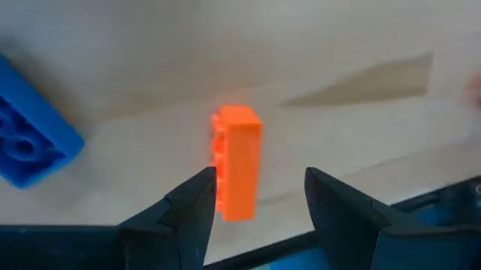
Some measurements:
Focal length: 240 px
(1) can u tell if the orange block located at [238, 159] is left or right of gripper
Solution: left
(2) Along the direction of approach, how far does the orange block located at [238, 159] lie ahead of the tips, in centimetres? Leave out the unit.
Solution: 1.4
